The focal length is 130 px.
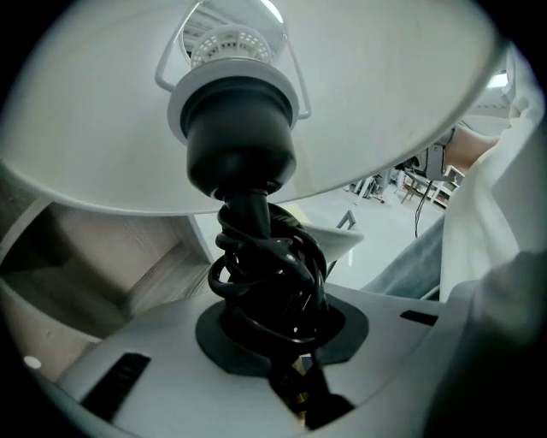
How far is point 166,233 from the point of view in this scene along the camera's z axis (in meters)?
0.27

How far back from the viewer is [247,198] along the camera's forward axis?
77 millimetres

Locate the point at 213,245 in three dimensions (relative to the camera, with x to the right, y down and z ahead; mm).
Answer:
(-169, 75, 328)

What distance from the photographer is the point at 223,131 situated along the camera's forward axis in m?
0.06

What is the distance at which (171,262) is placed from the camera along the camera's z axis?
0.27m

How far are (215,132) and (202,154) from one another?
15 millimetres

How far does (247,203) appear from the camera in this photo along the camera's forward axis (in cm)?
7.7

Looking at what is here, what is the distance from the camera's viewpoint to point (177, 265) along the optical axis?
26.2cm

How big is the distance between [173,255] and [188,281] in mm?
92

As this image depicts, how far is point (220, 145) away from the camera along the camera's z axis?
61 millimetres

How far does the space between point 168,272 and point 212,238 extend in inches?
5.75

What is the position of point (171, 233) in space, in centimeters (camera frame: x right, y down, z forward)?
(-27.3, 4.3, 28.5)

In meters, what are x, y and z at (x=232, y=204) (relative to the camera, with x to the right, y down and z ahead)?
(-0.027, -0.008, 0.078)

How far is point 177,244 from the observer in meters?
0.30

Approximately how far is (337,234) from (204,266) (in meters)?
0.34

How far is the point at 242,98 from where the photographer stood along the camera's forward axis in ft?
0.20
